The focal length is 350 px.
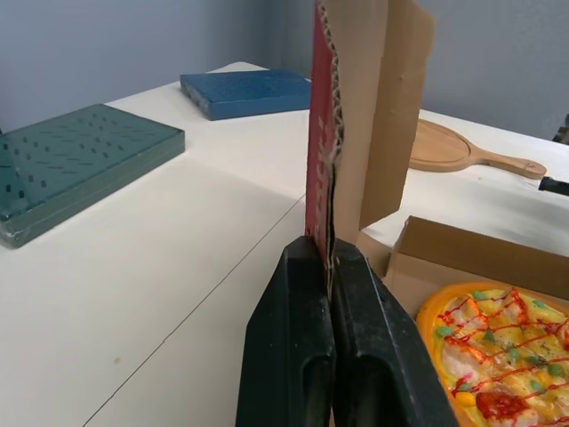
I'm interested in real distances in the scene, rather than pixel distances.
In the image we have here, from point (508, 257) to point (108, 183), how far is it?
0.39m

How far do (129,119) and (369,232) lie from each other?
348 mm

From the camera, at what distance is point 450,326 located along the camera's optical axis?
0.848 feet

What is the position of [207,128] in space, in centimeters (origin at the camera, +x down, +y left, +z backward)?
(-13.2, 12.2, -54.0)

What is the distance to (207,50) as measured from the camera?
0.86 meters

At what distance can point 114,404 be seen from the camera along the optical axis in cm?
20.6

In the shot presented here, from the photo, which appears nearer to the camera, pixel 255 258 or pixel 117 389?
pixel 117 389

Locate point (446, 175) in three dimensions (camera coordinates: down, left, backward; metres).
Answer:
(-0.056, -0.229, -0.502)

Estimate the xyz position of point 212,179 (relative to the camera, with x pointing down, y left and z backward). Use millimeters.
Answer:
(-42, 89, -421)

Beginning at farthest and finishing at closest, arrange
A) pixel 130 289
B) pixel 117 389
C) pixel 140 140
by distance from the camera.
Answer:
pixel 140 140 → pixel 130 289 → pixel 117 389

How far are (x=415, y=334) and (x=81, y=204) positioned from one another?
1.169ft

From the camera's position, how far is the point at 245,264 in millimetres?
309

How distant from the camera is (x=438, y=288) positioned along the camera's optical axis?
1.015 ft

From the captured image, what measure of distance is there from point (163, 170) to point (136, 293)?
0.642 feet

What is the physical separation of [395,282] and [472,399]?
0.363ft

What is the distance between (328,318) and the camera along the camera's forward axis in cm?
6.3

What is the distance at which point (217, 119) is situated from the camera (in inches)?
22.54

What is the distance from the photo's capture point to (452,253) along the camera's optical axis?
324 millimetres

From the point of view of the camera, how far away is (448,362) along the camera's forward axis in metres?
0.24

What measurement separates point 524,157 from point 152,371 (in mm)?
623

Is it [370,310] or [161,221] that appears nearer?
[370,310]

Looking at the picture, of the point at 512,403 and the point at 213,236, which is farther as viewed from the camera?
the point at 213,236

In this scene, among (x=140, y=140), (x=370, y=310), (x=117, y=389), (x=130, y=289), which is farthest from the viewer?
(x=140, y=140)
